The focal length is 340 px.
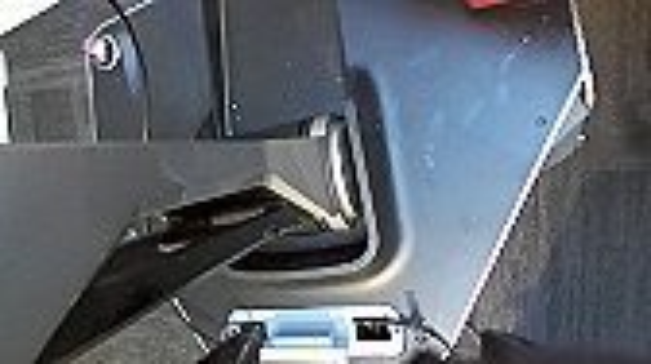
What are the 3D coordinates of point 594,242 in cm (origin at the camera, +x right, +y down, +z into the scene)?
(44.4, 9.1, 53.5)

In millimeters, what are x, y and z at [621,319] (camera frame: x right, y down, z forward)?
(491, 216, 538)

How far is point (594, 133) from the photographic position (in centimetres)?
52.1

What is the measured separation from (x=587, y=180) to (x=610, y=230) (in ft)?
0.28

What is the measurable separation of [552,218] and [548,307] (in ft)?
0.51

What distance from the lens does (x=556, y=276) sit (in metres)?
0.56

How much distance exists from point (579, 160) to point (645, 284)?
0.22m

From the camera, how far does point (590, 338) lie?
56.0 centimetres

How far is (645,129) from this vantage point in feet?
1.64

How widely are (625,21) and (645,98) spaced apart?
117 mm

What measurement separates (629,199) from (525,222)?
146mm

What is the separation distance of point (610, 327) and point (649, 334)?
52 mm

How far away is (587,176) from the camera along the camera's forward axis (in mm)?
528

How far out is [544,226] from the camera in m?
0.56

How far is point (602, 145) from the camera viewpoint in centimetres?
51.8

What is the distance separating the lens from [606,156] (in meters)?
0.52

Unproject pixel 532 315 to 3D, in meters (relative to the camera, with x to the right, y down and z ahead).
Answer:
(0.376, 0.227, 0.584)

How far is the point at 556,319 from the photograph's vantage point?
1.875 feet
